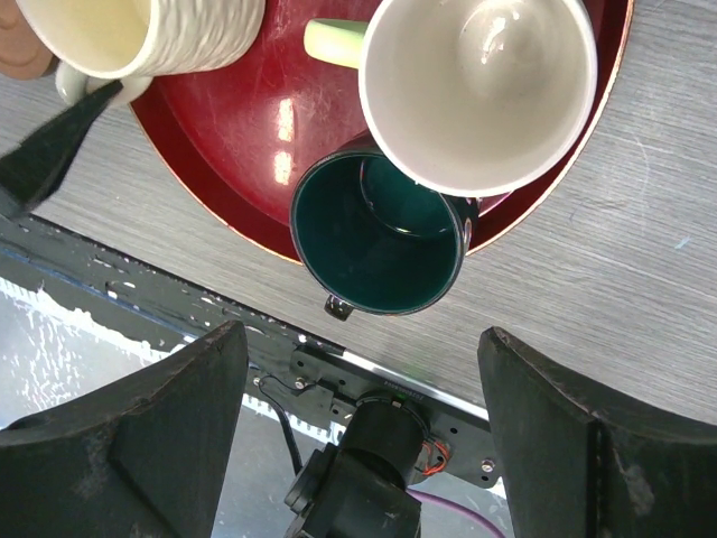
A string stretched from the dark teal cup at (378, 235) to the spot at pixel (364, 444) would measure 6.2 inches.
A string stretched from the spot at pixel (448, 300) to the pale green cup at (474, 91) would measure 5.7 inches.
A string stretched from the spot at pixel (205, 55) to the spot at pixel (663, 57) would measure 9.1 inches.
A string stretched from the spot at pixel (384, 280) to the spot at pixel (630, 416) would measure 7.9 inches.
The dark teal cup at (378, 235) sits 12.0 inches from the camera.
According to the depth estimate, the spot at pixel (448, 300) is 13.5 inches from the camera.
